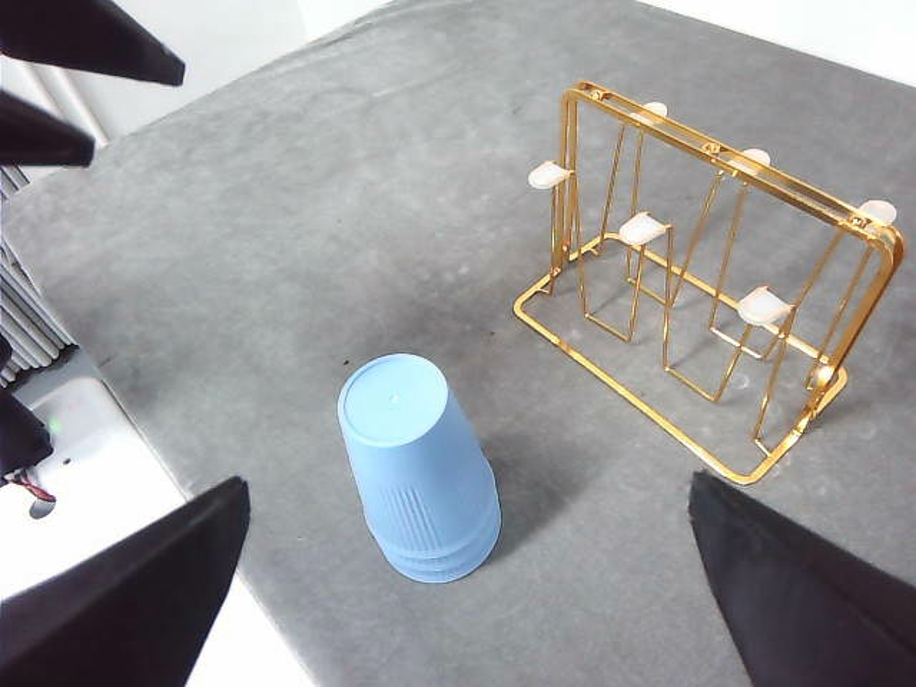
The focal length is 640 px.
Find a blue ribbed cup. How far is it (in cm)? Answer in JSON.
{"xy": [418, 464], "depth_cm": 32.9}
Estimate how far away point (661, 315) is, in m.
0.52
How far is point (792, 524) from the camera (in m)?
0.10
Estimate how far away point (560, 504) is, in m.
0.43
